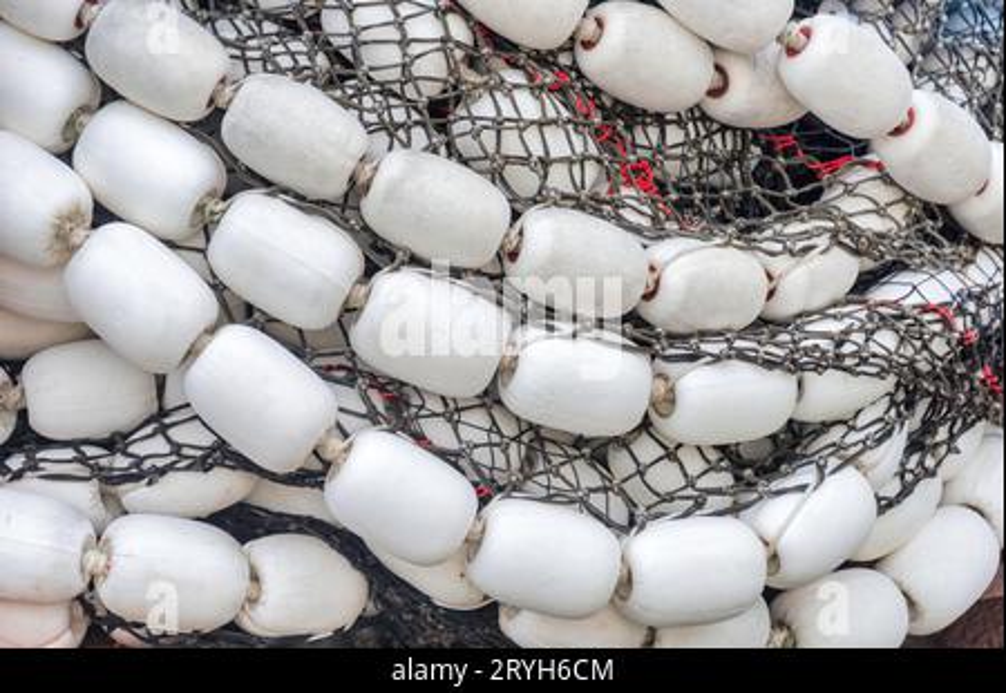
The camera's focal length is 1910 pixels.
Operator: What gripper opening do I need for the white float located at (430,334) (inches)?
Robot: roughly 4.1 inches
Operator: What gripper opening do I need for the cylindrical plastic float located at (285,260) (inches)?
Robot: roughly 3.9 inches
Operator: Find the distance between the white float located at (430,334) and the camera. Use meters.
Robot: roughly 1.818 meters
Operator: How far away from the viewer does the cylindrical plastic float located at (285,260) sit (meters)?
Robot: roughly 1.805 meters
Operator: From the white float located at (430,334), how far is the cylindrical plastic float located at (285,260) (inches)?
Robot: roughly 6.1 inches
